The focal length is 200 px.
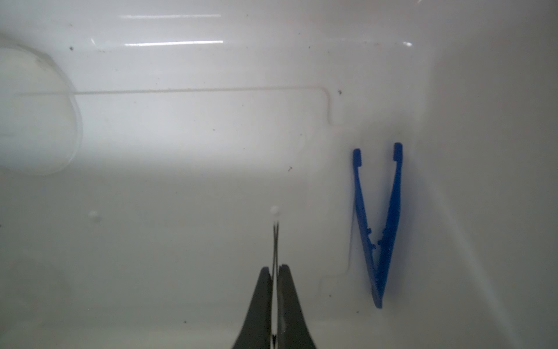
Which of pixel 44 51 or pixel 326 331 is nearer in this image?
pixel 44 51

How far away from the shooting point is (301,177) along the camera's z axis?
11.6cm

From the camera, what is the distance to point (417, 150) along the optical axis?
0.111 metres

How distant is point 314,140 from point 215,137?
55 millimetres

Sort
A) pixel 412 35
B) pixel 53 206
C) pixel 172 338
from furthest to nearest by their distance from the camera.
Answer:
pixel 172 338 > pixel 53 206 > pixel 412 35

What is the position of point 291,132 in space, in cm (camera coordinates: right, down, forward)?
(1.1, -1.8, 10.8)

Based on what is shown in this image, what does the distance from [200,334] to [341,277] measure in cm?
11.4

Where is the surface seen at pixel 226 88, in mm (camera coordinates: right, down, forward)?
(-23, -38, 102)

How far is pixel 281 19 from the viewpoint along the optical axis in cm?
9.4

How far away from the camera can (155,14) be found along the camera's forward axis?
3.68 inches

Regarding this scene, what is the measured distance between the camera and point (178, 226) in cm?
12.4

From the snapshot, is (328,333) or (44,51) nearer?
(44,51)

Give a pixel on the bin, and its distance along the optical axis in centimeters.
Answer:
(180, 136), 10.9 centimeters

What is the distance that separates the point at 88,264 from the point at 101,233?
27mm

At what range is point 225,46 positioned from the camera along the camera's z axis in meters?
0.097

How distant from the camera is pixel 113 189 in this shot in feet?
0.385

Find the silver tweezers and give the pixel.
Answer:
(275,241)

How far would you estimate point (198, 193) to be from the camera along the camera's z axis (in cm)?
11.8

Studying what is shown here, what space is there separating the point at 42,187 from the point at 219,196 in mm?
106
